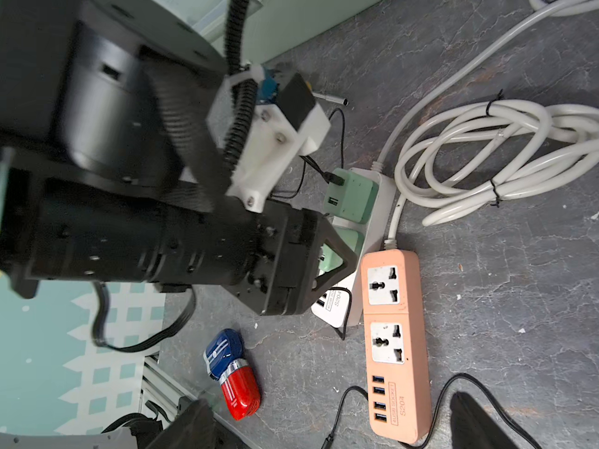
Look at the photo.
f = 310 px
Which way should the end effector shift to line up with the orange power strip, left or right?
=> To center on the orange power strip, the arm must translate right.
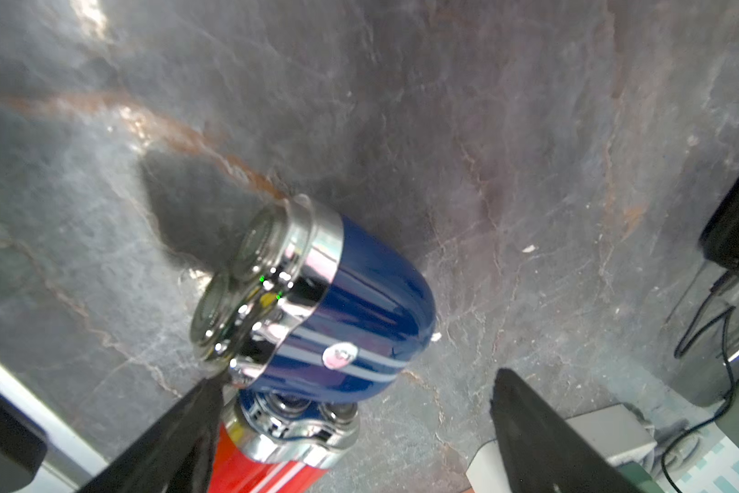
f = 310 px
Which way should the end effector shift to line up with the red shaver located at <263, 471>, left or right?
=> To center on the red shaver located at <263, 471>, the arm must translate left.
